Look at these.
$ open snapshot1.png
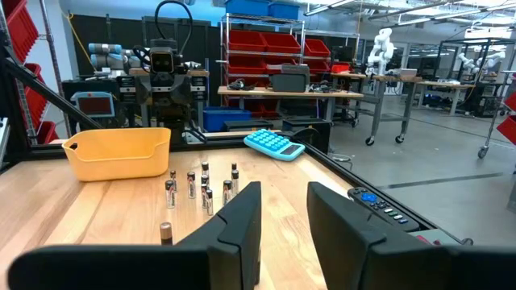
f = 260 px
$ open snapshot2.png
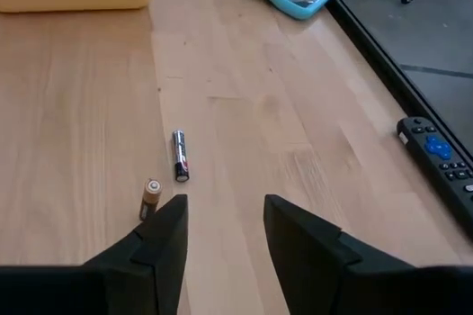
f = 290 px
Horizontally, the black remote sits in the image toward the right.
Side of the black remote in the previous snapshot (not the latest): right.
